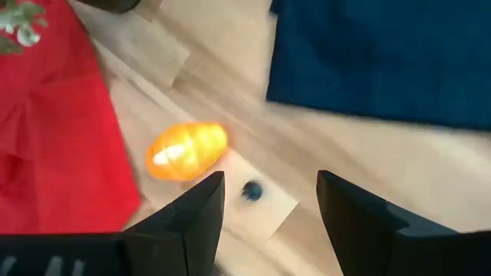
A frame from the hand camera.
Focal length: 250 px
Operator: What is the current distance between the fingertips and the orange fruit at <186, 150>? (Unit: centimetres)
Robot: 9.2 cm.
